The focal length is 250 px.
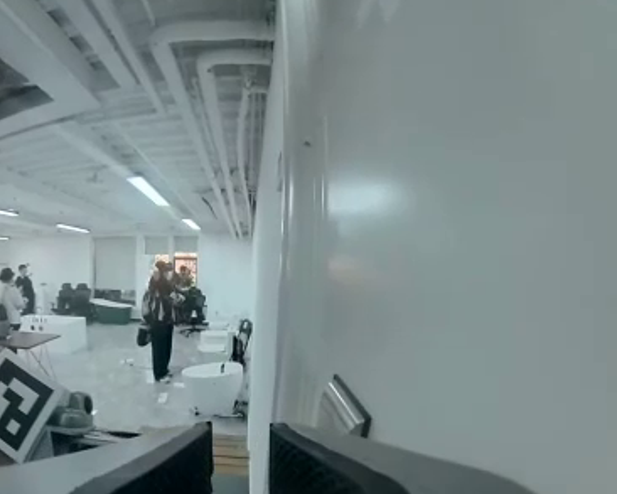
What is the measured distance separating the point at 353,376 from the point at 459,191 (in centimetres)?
14.0

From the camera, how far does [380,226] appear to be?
6.56 inches

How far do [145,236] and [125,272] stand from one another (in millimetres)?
739

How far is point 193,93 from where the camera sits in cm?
130.4

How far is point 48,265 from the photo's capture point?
3.059m

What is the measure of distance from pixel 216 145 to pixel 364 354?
2.078 metres

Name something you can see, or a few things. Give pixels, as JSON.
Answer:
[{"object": "hall", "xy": [162, 311]}]

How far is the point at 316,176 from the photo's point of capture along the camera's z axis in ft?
0.976

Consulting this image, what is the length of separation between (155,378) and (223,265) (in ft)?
7.383

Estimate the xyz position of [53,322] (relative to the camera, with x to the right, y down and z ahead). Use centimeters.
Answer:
(-420.5, 111.5, 273.9)

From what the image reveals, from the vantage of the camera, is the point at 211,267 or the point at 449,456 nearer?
the point at 449,456

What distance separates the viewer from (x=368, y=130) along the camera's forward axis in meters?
0.184

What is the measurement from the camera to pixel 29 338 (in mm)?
1660

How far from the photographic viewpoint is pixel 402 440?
0.106 m

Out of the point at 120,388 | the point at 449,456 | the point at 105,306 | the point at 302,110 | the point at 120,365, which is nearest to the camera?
the point at 449,456

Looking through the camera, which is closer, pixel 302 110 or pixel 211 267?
pixel 302 110

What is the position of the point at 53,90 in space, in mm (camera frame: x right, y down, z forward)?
(-1410, -1064, 965)

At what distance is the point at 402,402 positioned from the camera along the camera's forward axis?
116 millimetres
